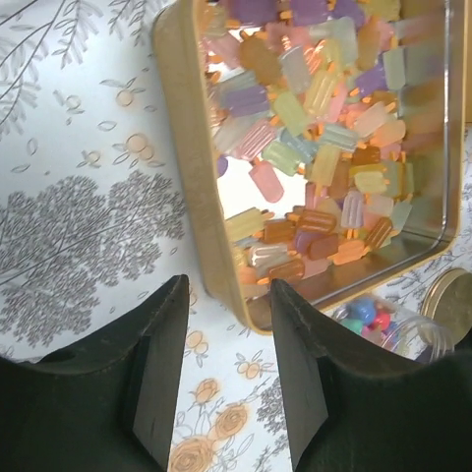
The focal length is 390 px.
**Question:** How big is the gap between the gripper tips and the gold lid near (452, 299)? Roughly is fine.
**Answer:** 13 inches

